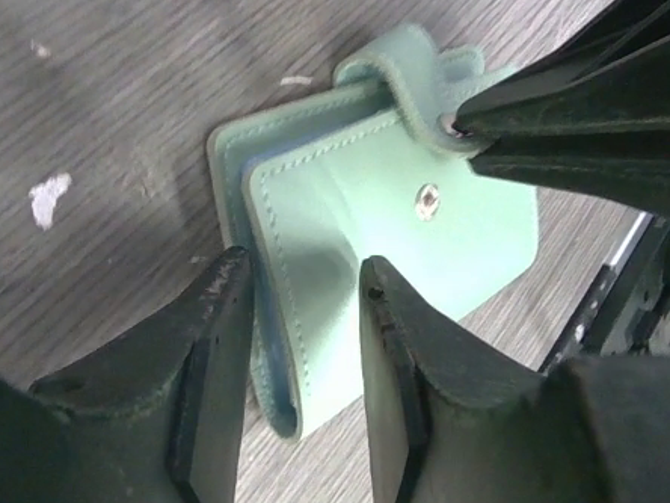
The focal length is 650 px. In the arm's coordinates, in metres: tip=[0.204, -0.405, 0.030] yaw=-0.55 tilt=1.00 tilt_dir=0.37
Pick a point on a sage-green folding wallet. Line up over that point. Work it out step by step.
Sage-green folding wallet: at (347, 185)
Spot straight below the gripper: (302, 263)
Error right in the image ≈ 0.011 m
Error up in the image ≈ 0.018 m
Image right, in the arm's axes = (cos(yaw), sin(yaw)) = (cos(-0.55), sin(-0.55)) = (0.853, -0.523)
Image up, in the arm's axes = (-sin(yaw), cos(yaw)) = (0.523, 0.853)
Move = error right × image right + error up × image up = 0.011 × (0.853, -0.523) + 0.018 × (0.523, 0.853) = (0.019, 0.010) m
Target = tip + move = (0.204, -0.405) + (0.019, 0.010) = (0.223, -0.395) m
Length of the move = √(0.019² + 0.010²) = 0.021 m
Lined up already (within 0.02 m)? 0.021 ≥ 0.02, so no
